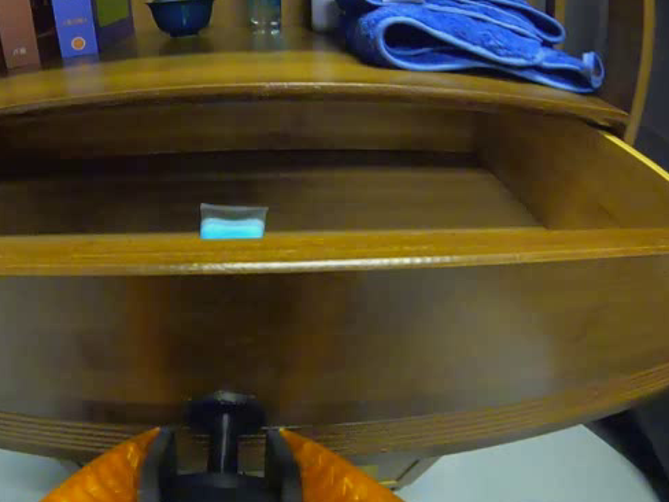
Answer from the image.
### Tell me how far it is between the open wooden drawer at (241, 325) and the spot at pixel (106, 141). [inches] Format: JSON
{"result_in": 13.3}

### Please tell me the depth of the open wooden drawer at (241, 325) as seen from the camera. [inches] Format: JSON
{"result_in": 4.7}

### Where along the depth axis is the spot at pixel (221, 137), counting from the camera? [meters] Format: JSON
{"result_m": 0.386}

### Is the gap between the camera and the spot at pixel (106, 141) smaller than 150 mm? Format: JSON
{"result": false}

